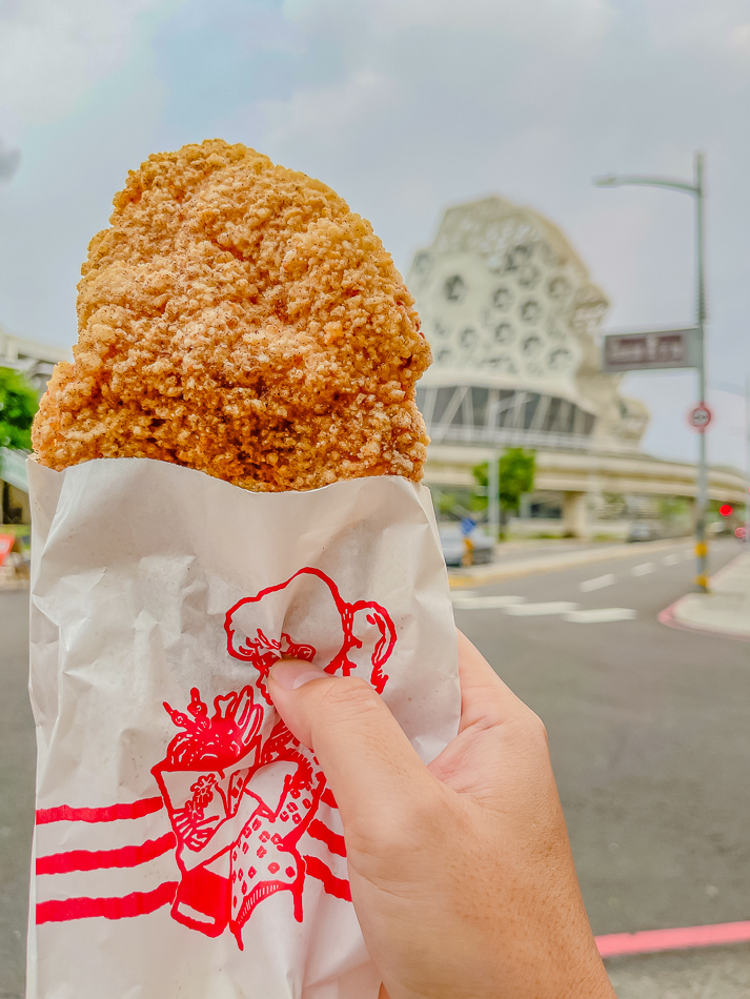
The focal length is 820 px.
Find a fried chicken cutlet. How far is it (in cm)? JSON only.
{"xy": [238, 332], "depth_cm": 26.8}
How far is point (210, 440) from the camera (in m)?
0.269
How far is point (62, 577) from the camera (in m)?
0.268
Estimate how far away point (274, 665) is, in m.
0.275
